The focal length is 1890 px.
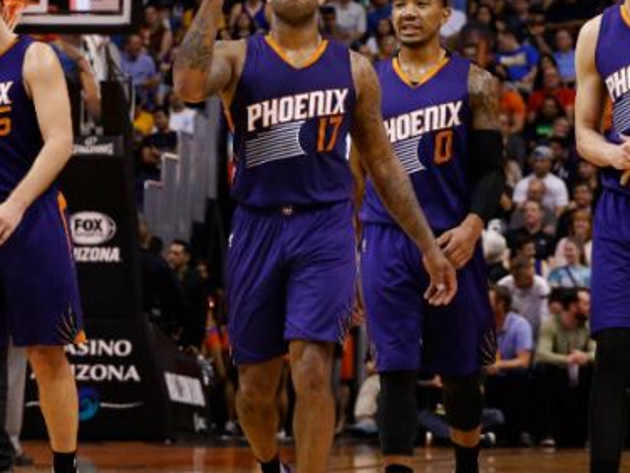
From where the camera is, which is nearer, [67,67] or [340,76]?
[340,76]

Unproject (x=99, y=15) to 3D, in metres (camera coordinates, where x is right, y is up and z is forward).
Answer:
(-1.54, 1.57, 13.43)

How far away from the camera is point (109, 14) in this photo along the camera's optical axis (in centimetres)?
1343

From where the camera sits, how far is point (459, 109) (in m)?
7.28

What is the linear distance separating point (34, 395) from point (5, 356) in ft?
12.6

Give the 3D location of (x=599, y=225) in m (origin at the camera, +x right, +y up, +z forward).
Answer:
(1.04, 0.04, 6.95)

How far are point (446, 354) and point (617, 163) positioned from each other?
104 centimetres

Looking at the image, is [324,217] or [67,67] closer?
[324,217]

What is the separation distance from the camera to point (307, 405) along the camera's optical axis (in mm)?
6649

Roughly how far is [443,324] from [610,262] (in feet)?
2.40

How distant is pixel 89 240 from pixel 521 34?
9.31 m

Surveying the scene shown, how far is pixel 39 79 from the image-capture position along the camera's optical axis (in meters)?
7.57

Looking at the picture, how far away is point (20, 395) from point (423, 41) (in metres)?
4.87

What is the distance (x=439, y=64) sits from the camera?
7.35 meters

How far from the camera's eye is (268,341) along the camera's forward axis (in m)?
6.78

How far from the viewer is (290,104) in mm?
6749

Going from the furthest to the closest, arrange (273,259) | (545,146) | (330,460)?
(545,146) → (330,460) → (273,259)

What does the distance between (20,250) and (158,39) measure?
1489cm

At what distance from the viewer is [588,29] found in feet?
23.3

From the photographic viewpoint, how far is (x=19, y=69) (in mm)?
7619

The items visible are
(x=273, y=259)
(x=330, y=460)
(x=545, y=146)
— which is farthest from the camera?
(x=545, y=146)

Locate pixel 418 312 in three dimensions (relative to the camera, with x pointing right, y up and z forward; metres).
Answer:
(0.39, -0.29, 7.10)

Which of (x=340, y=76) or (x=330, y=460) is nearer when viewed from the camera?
(x=340, y=76)
